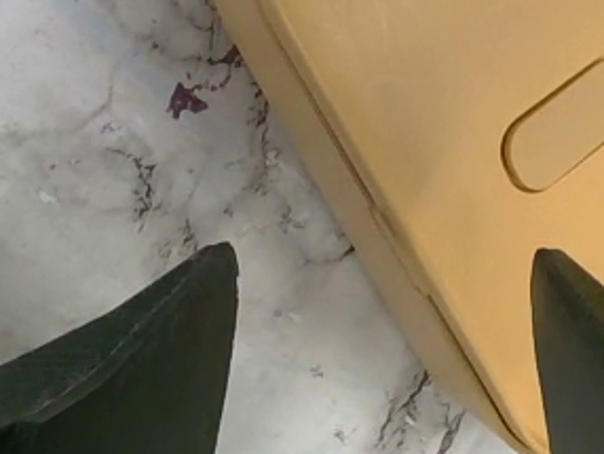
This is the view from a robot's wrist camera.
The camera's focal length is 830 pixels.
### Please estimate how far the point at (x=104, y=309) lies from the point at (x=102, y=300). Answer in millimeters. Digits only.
2

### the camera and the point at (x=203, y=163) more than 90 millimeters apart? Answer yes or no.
yes

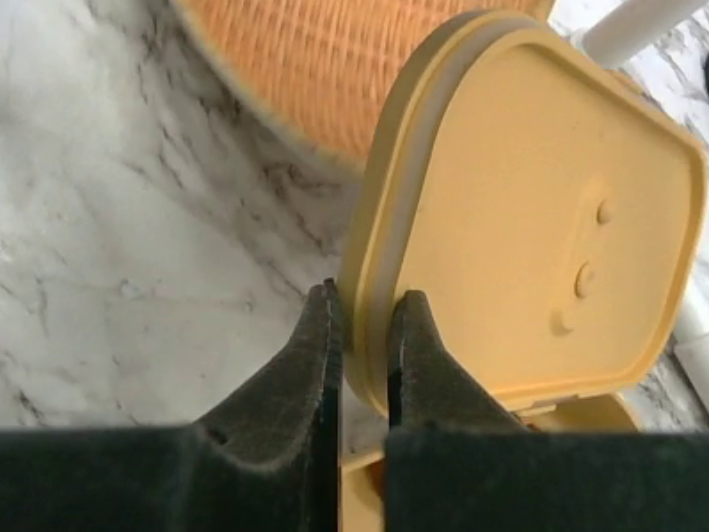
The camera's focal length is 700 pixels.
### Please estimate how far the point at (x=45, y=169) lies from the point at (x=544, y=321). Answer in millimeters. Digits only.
188

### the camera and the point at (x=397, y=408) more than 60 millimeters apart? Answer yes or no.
yes

